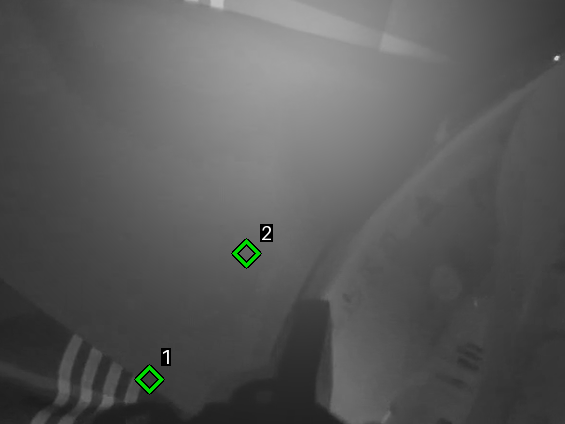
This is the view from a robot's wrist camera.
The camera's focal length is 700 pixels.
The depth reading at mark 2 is 0.288 m.
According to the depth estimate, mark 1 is 0.326 m from the camera.
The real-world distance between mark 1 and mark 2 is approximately 0.083 m.
